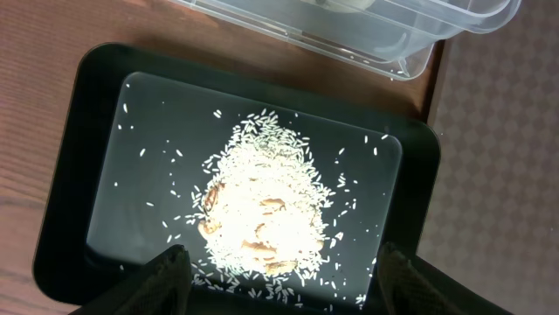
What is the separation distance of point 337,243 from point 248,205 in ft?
0.280

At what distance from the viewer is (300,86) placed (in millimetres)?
245

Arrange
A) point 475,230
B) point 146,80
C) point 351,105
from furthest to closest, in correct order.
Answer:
point 475,230, point 146,80, point 351,105

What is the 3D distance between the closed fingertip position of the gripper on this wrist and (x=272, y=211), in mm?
146

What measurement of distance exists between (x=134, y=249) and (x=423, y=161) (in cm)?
25.0

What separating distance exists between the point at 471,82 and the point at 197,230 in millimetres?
275

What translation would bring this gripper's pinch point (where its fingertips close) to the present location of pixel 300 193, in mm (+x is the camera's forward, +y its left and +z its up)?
(148, -17, 3)

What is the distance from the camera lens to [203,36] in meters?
0.238

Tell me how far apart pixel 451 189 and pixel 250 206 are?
18.2cm

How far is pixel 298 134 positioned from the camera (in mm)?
244

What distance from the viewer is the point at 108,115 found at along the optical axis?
0.751 feet

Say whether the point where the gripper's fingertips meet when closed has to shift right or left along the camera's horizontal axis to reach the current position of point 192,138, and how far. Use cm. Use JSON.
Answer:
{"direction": "left", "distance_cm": 7.4}

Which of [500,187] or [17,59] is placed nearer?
[17,59]

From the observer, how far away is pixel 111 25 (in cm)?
23.4

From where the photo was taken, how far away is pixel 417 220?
0.723ft

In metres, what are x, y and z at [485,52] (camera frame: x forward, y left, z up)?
(0.254, -0.184, 0.095)

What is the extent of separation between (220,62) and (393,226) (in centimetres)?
20.5

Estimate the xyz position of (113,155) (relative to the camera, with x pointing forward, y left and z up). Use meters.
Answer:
(0.234, 0.139, 0.002)

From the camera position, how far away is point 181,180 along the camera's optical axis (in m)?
0.238

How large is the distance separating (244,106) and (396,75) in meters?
0.135

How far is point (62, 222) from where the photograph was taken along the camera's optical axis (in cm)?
20.9

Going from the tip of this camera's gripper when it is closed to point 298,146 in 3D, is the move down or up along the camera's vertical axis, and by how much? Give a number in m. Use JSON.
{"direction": "up", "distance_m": 0.044}

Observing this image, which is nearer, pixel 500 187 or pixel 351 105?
pixel 351 105

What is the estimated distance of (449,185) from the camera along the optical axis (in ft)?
0.839

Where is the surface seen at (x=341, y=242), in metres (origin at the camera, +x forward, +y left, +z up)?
(0.249, -0.052, -0.074)

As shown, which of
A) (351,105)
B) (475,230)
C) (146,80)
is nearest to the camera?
(351,105)
